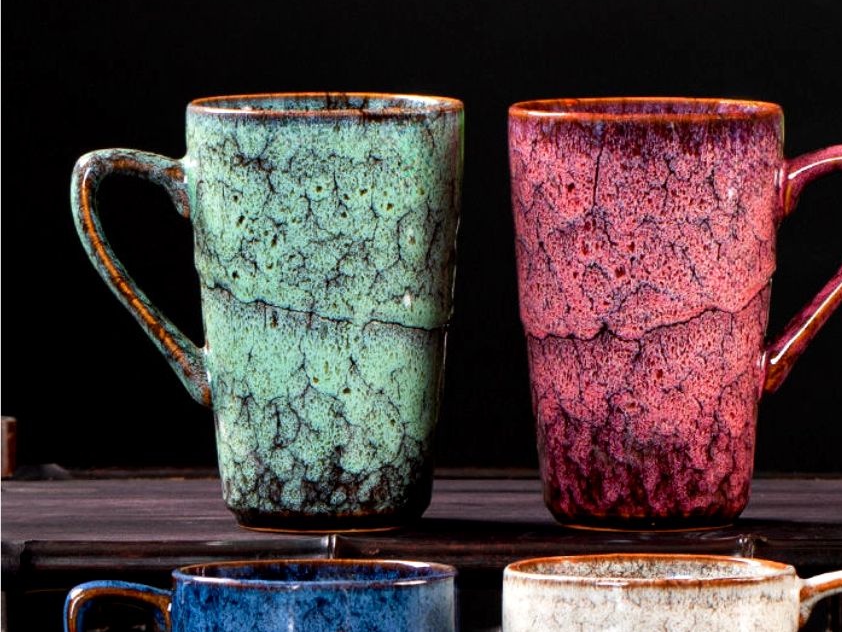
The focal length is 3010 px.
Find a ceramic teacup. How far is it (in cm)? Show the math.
Position in the image: (308, 293)
Edge pixels: (284, 95), (338, 527)
Size in the image = sqrt((338 - 284)^2 + (527 - 95)^2) = 435 px
Physical size ≈ 14.2 cm
Distance = focal length * physical size / size in the image = 3010 * 14.2 / 435 = 98.3 cm
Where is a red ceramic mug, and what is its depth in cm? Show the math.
Position in the image: (662, 296)
Edge pixels: (629, 527), (689, 101)
Size in the image = sqrt((689 - 629)^2 + (527 - 101)^2) = 430 px
Physical size ≈ 14.0 cm
Distance = focal length * physical size / size in the image = 3010 * 14.0 / 430 = 98.0 cm
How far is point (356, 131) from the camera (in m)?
0.965
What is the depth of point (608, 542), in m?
0.966
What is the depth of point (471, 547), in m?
0.965
